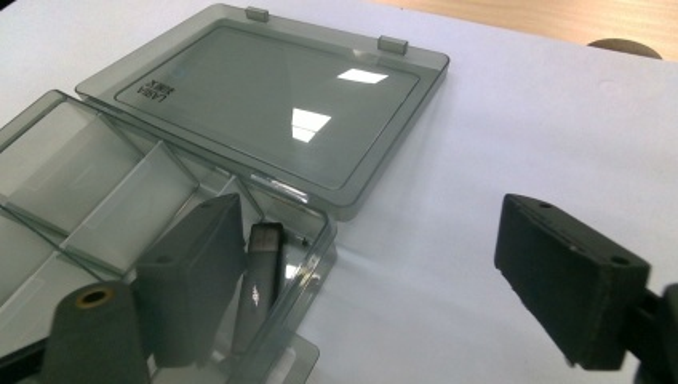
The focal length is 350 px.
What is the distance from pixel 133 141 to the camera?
0.674ft

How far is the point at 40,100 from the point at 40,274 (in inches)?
4.61

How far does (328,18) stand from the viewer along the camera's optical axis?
0.891ft

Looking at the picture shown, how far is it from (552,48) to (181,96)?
0.251m

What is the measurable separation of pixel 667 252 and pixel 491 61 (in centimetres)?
14.0

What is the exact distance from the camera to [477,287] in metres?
0.154

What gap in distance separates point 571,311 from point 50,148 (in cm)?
26.8

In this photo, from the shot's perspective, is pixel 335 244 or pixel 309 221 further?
pixel 335 244

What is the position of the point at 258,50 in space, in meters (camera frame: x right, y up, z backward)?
(-0.060, 0.105, -0.260)

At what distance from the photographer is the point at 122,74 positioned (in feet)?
0.782

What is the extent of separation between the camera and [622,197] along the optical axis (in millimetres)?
165

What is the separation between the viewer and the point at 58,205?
0.183 meters

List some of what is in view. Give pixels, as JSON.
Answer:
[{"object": "small dark stick", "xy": [258, 280]}]

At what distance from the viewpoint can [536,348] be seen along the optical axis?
0.139 meters

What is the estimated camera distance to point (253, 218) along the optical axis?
0.580 ft

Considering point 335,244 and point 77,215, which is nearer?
point 335,244

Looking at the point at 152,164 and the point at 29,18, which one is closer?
the point at 152,164

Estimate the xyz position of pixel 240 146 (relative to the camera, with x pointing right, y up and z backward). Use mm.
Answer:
(-60, 28, -214)
